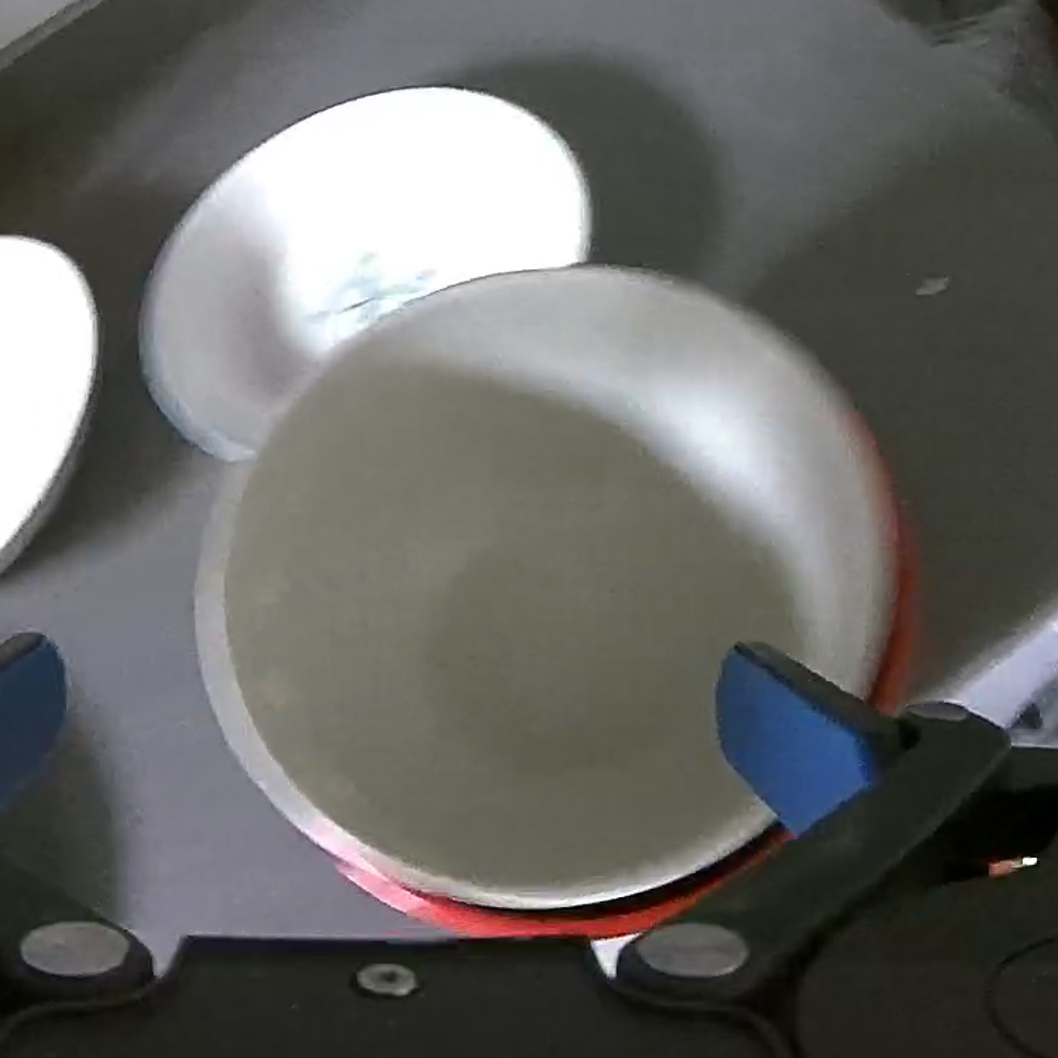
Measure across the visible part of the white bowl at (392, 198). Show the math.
Real size ≈ 18.0 cm
Opposite edges: (144, 365), (548, 128)
Size in pixels = √((548 - 144)² + (365 - 128)²) = 468 px
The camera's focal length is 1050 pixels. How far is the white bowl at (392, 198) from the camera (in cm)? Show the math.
Distance = focal length · real size / size in pixels = 1050 · 18.0 / 468 = 40.4 cm
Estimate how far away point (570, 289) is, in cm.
25.9
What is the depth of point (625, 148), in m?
0.416
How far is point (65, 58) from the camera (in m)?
0.547
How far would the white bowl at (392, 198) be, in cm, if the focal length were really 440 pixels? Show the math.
Distance = focal length · real size / size in pixels = 440 · 18.0 / 468 = 16.9 cm
